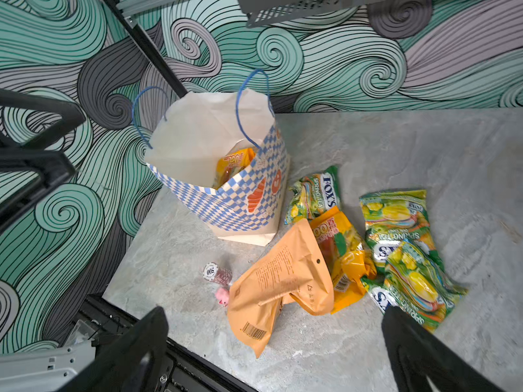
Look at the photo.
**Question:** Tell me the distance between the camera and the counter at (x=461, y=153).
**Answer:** Estimated at 19.2 inches.

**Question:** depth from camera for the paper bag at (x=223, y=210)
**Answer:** It's 17.4 inches away.

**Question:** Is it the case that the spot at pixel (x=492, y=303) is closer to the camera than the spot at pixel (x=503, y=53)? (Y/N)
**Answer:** Y

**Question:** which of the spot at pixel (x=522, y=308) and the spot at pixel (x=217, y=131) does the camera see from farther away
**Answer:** It would be the spot at pixel (x=217, y=131).

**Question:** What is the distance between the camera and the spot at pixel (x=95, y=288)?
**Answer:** It's 29.7 inches away.

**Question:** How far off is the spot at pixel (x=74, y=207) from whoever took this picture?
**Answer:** Approximately 26.7 inches.

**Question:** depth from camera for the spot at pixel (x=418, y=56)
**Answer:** About 19.6 inches.

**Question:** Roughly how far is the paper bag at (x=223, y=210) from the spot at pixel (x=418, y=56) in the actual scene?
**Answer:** About 22.1 inches, straight-line.

